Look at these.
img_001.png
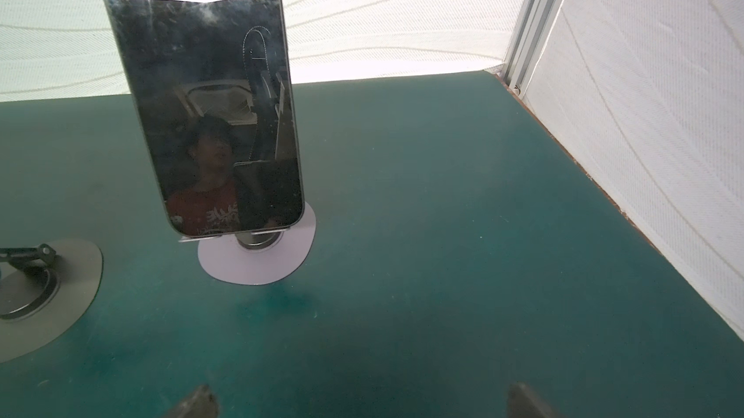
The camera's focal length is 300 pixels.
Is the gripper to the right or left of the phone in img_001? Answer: right
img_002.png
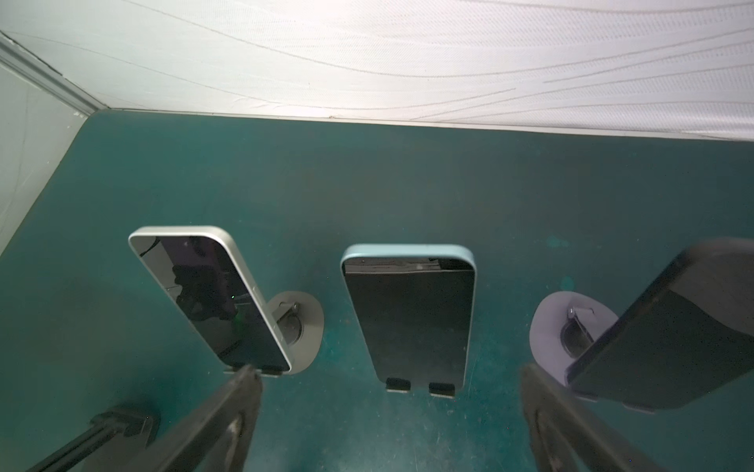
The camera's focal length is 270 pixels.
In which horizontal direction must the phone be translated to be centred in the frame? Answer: right
